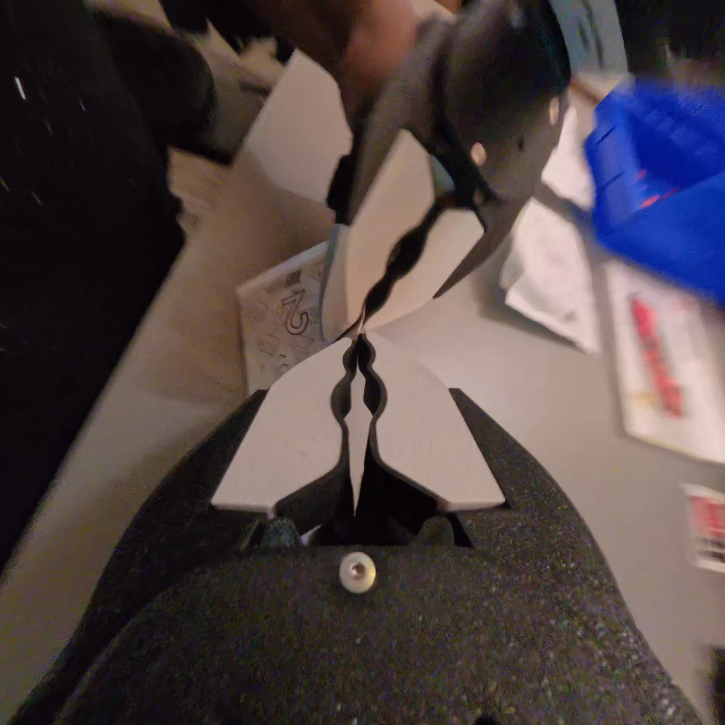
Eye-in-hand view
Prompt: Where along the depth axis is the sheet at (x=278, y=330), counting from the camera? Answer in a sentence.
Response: The picture puts the sheet at (x=278, y=330) at a depth of 17.0 cm.

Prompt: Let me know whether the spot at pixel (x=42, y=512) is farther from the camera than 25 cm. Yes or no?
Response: no

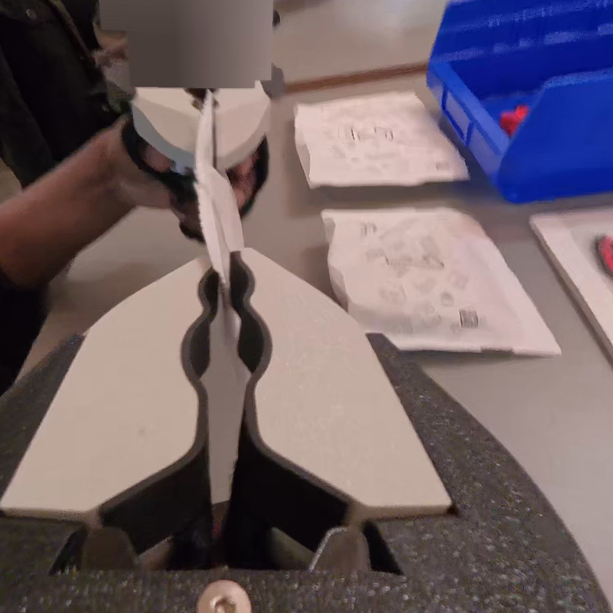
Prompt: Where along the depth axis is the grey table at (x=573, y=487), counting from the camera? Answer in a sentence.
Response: The picture puts the grey table at (x=573, y=487) at a depth of 24.5 cm.

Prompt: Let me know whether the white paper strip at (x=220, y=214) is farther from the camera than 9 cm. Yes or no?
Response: yes

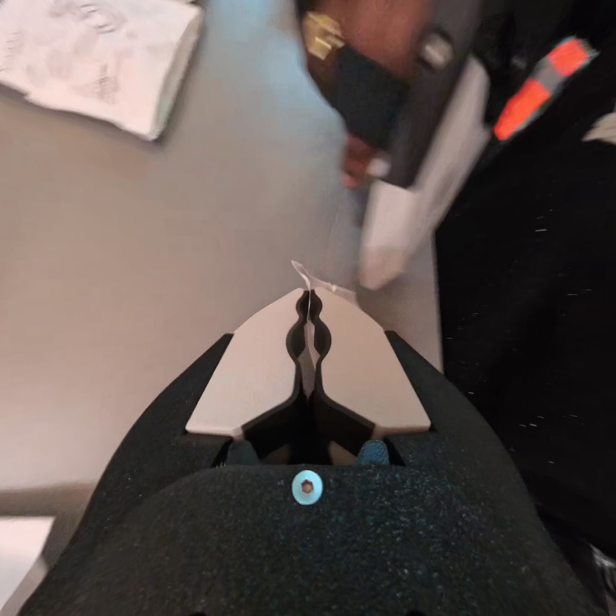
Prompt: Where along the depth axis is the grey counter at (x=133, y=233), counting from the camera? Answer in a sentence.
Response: The picture puts the grey counter at (x=133, y=233) at a depth of 16.7 cm.

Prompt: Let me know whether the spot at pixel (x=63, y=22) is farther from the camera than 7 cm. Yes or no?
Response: yes

